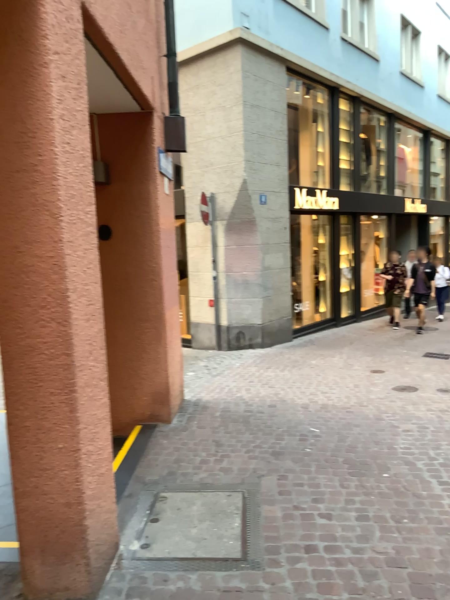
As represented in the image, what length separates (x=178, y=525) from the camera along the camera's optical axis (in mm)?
2729

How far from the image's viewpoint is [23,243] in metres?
1.93

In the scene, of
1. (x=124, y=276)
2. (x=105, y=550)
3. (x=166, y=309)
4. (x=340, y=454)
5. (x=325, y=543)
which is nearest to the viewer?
(x=105, y=550)

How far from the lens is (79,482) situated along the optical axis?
2.09 metres

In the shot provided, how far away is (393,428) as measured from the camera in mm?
4227

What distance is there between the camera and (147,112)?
164 inches

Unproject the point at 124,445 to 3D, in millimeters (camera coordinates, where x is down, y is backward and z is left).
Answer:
(1146, -3768, 753)

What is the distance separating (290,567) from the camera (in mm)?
2338

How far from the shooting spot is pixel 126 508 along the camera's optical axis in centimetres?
293

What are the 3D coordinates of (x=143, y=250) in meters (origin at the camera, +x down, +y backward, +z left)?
(-0.38, -4.45, 0.72)

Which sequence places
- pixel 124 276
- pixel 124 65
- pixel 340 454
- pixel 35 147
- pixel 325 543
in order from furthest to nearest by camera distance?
pixel 124 276
pixel 340 454
pixel 124 65
pixel 325 543
pixel 35 147

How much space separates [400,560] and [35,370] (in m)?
1.88

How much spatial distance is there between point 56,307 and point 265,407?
10.7 feet

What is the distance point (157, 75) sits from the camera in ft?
14.6

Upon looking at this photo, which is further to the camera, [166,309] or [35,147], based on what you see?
[166,309]

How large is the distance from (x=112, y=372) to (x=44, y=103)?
2896 mm

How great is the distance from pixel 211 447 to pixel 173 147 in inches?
109

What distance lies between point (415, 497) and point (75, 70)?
2892mm

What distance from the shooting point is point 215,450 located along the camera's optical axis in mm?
3828

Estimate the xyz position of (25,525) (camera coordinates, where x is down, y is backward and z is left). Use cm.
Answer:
(96, -207, 82)

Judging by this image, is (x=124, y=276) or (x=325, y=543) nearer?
(x=325, y=543)

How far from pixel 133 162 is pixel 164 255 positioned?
2.86 ft

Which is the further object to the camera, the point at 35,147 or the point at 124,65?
the point at 124,65
